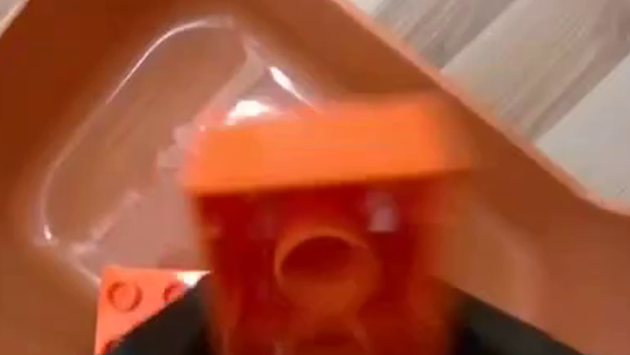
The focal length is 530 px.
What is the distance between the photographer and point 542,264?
19.1 centimetres

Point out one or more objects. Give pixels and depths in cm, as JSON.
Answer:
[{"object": "orange block", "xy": [324, 261], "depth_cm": 7.1}]

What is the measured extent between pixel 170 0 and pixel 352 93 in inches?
2.91

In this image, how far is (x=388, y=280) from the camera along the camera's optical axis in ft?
0.24

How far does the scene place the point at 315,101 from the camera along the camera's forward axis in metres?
0.20

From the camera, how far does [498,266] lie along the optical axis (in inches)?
7.70

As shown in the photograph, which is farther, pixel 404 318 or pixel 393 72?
pixel 393 72

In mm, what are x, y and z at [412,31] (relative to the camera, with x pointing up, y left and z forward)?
(54, -36, 203)

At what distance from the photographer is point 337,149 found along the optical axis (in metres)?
0.07

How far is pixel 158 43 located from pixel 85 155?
5.0 cm

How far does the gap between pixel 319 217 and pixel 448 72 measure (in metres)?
0.15

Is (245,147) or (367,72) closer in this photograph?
(245,147)

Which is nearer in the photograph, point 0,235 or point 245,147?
point 245,147

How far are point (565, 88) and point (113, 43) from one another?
0.17m

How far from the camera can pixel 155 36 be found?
7.64 inches

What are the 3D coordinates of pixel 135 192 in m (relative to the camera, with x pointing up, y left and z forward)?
(-0.006, 0.067, 0.190)

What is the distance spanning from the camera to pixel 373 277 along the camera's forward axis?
0.239 feet

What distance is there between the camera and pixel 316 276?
0.07 m
